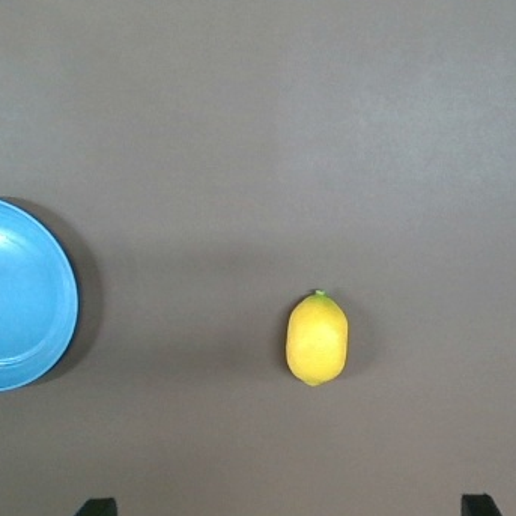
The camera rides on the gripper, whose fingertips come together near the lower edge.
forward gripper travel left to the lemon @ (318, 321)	39 cm
